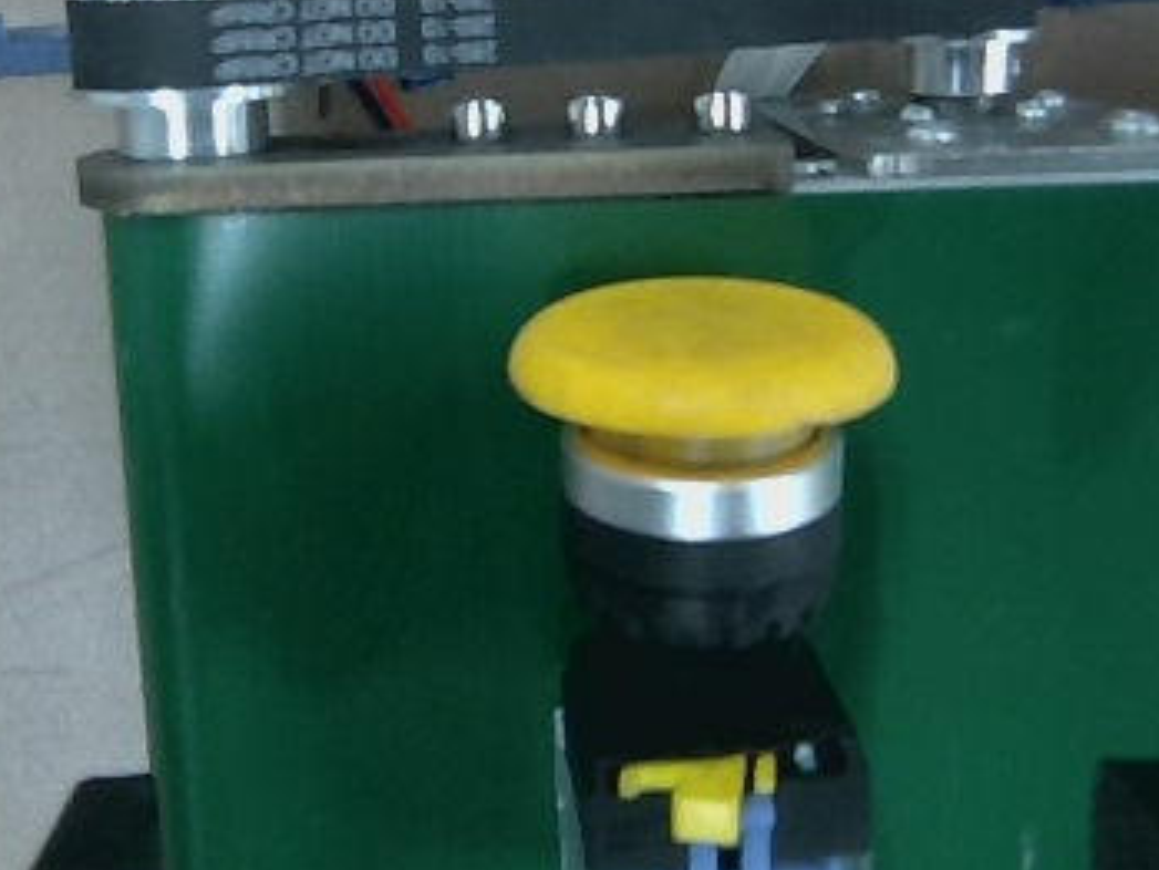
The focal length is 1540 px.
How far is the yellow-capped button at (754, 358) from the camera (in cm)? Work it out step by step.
Actual span ≈ 4.3 cm
Edges: (509, 358), (894, 358)
Span in the image = 894 - 509 = 385 px
Distance = focal length · actual span / span in the image = 1540 · 4.3 / 385 = 17.2 cm
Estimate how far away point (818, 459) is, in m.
0.163
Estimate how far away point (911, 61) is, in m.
0.206
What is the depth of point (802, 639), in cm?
16.9
